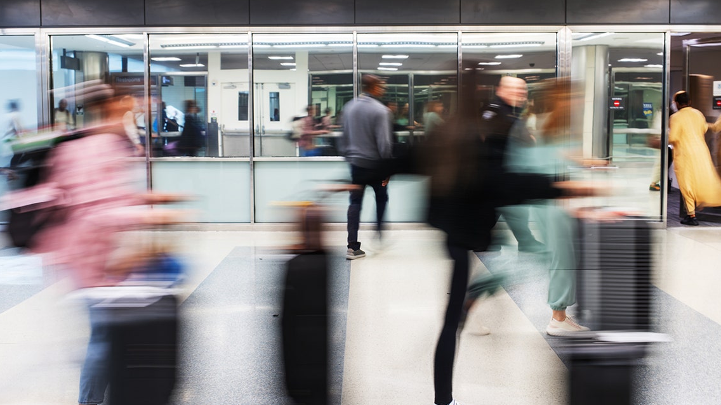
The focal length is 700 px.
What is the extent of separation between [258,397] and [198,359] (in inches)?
28.5

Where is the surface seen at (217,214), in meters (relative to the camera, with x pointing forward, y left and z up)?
(9.41, 1.93, -0.16)

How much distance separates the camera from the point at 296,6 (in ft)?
29.6

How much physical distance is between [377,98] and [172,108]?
3642 mm

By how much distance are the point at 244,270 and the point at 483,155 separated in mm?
4203

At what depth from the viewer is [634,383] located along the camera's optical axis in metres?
2.66

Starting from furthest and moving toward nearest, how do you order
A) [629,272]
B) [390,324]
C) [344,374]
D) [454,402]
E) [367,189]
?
[367,189] > [390,324] > [344,374] > [454,402] > [629,272]

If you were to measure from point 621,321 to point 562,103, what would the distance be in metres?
1.04

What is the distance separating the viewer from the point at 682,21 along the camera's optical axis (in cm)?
900

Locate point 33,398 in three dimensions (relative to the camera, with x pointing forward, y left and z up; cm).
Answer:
(373, 174, -104)

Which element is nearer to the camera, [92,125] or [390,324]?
[92,125]

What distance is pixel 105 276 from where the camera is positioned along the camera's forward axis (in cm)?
270

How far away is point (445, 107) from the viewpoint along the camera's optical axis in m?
5.01

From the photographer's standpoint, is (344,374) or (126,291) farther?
(344,374)

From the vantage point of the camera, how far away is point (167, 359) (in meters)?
2.67

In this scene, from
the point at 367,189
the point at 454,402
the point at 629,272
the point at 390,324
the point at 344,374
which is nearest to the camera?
the point at 629,272

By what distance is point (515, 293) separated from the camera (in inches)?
230

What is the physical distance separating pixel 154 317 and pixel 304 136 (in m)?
6.73

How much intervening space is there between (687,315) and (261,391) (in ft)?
10.9

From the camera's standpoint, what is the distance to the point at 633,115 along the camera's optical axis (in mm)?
9272

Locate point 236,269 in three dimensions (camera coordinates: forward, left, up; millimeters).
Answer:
(6824, 1213, -658)

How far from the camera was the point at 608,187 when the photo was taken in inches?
114

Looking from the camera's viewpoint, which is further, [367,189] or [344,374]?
[367,189]
